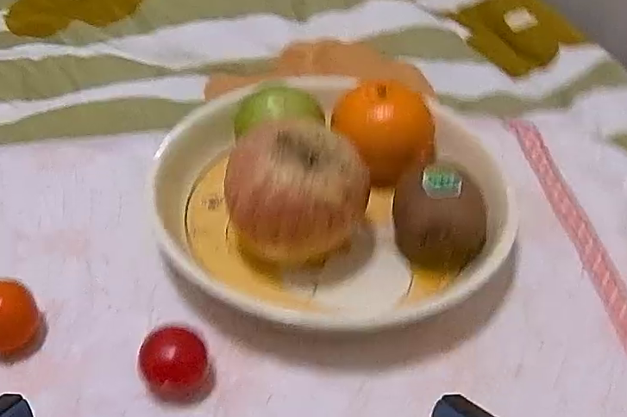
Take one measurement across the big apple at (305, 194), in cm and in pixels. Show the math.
Actual size ≈ 6.9 cm
Edges: (224, 194), (368, 194)
Size in the image = 368 − 224 = 144 px
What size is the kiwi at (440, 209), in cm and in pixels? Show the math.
Actual size ≈ 5.8 cm
Edges: (440, 161), (440, 271)
Size in the image = 271 − 161 = 110 px
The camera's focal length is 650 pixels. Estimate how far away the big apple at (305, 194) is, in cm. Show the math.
Distance = focal length × actual size ÷ size in the image = 650 × 6.9 ÷ 144 = 31.1 cm
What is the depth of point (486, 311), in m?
0.314
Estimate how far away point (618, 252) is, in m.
0.335
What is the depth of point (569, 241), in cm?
34.5
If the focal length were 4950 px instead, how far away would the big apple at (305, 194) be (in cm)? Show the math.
Distance = focal length × actual size ÷ size in the image = 4950 × 6.9 ÷ 144 = 237.2 cm
